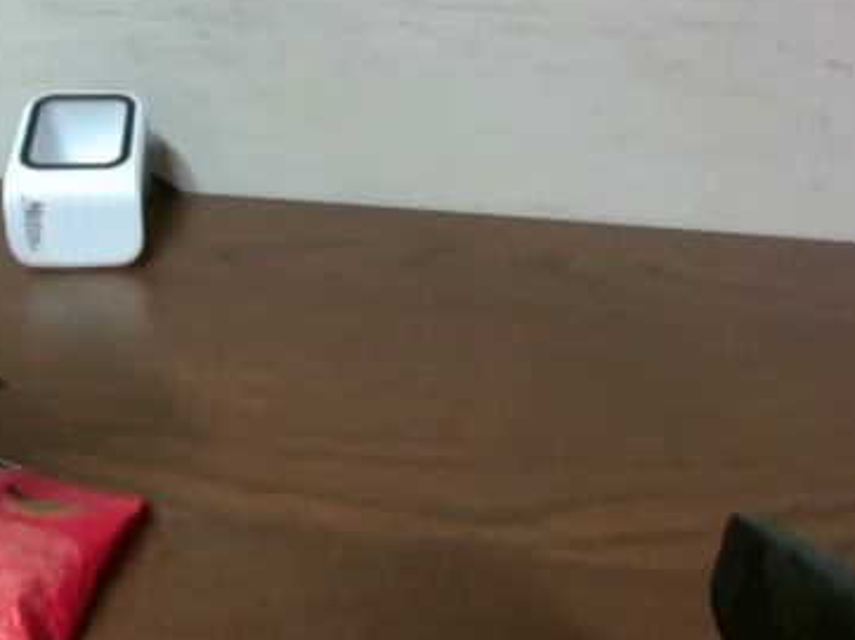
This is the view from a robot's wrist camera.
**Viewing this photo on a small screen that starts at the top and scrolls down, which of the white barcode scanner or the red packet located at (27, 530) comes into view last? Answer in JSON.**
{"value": "the red packet"}

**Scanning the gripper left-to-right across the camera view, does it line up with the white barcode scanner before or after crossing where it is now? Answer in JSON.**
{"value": "before"}

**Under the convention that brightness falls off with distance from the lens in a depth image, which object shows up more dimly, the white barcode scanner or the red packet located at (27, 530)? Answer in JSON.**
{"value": "the white barcode scanner"}

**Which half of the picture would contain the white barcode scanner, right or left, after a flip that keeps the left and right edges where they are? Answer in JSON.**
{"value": "left"}

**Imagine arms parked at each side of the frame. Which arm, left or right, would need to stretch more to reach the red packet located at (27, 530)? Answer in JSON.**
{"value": "right"}

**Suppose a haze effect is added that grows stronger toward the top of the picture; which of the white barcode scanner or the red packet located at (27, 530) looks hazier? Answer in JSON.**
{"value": "the white barcode scanner"}

